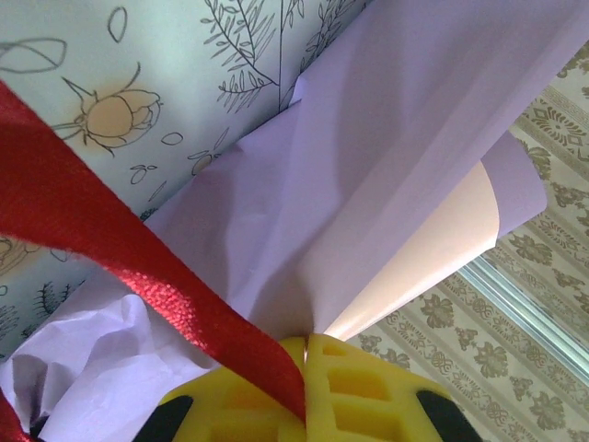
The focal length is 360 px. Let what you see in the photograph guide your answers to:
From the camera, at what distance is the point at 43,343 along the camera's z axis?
0.096 metres

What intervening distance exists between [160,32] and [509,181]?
0.400 feet

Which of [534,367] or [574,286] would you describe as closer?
[574,286]

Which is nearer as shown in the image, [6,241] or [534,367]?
[6,241]

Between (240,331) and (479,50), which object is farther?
(479,50)

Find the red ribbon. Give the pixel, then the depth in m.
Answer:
(110,240), 0.053 m

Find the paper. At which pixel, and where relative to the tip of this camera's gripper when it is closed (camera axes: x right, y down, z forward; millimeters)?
(367, 165), offset (18, -50, 8)

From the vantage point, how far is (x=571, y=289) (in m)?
0.590

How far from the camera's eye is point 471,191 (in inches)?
4.83

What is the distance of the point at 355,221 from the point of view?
3.90 inches

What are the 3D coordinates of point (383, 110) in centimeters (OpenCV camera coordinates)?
(2.5, -3.3, 10.5)

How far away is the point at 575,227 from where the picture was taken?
1.598ft

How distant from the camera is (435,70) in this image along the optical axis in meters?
0.101

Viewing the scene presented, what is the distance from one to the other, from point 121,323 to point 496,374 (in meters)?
0.769

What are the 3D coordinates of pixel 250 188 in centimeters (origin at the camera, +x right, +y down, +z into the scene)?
(-1.5, -1.1, 11.5)

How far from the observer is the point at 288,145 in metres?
0.115

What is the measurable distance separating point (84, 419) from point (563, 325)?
31.56 inches

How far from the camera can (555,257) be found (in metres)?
0.560

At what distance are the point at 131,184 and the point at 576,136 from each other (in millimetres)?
467
